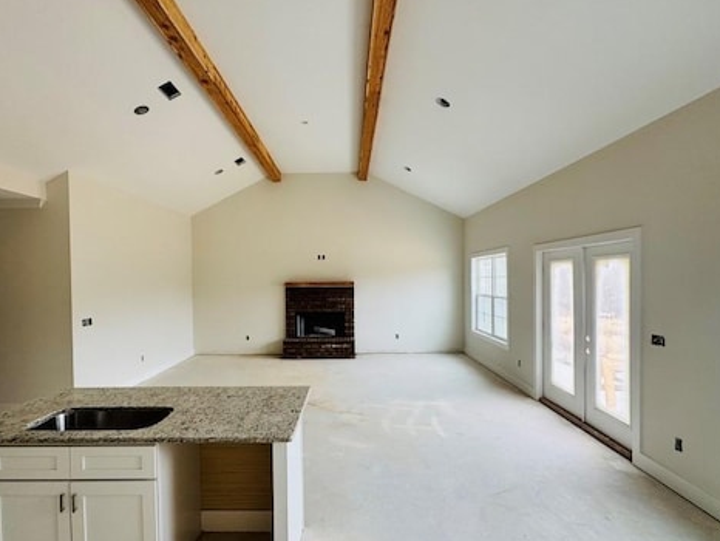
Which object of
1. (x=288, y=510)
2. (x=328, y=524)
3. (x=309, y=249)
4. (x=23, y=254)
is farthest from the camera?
(x=309, y=249)

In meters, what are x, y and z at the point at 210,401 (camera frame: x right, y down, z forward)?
(-0.86, 0.75, 2.36)

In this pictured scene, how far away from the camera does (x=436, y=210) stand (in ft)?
28.0

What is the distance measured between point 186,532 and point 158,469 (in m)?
0.59

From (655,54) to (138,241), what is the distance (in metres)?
6.22

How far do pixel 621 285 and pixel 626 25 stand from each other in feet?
6.76

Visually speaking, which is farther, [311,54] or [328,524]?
[311,54]

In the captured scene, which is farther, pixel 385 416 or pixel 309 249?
pixel 309 249

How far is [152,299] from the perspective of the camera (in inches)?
259

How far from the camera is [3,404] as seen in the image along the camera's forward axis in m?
4.52

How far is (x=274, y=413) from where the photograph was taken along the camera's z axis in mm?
2169

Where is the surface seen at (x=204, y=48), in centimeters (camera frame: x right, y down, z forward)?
(-140, -198, 380)

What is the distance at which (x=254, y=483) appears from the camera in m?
2.47

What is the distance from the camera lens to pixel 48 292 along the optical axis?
14.9 feet

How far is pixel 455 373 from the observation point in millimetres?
6676

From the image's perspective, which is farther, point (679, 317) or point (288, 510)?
point (679, 317)

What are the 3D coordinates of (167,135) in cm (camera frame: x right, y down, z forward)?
(-227, -158, 492)

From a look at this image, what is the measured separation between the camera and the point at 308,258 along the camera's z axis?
8.42 meters

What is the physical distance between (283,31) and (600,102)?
2.57m

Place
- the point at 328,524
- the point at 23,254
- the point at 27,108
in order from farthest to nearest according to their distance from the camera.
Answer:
1. the point at 23,254
2. the point at 27,108
3. the point at 328,524

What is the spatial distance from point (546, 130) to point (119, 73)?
3.81 m

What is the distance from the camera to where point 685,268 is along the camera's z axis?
2.92 m

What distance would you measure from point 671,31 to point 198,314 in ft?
26.1
